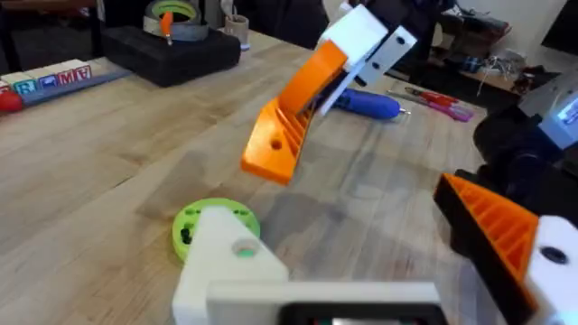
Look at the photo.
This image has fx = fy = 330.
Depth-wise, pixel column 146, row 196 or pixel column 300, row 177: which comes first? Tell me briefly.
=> It looks like pixel column 146, row 196 is nearer.
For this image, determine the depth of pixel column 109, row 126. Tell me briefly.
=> Around 47.5 cm.
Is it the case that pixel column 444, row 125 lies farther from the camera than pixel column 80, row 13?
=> No
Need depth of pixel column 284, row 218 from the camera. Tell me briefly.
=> 39.3 cm or so.
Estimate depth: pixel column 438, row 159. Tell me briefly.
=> The camera is 58.5 cm from pixel column 438, row 159.
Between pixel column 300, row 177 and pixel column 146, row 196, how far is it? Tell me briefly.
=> Looks like 20.1 cm.
